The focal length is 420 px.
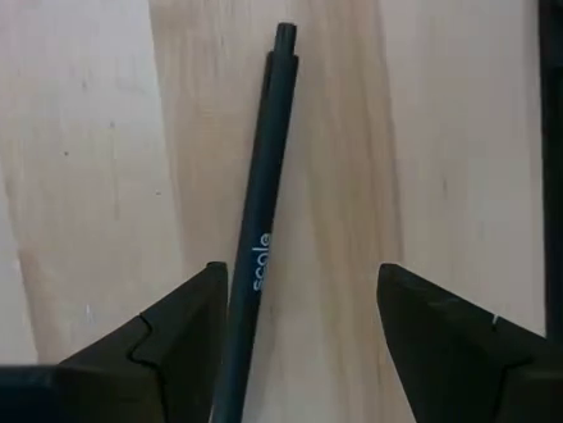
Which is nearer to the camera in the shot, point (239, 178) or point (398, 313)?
point (398, 313)

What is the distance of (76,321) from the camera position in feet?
0.417

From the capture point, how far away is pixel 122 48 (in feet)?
0.400

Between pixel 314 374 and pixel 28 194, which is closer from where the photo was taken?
pixel 28 194

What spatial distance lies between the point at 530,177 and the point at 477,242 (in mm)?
36

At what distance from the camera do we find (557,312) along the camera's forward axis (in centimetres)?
18.5

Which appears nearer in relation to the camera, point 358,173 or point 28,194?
point 28,194

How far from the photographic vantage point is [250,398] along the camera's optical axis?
5.78 inches

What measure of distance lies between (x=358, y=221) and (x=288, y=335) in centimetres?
4.8

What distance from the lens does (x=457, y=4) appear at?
154 millimetres

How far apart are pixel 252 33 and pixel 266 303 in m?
0.090

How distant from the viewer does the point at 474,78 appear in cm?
16.0

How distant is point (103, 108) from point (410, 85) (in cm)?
10.6

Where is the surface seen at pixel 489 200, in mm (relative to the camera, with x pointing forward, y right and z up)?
(168, 83, 4)

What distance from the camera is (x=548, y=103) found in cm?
16.9

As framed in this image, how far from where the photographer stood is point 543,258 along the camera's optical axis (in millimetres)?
180

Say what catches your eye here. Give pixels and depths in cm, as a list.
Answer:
- thin dark pen (261, 205): 13.5 cm

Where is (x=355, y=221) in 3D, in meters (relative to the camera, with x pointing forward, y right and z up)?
(0.151, 0.026, -0.003)
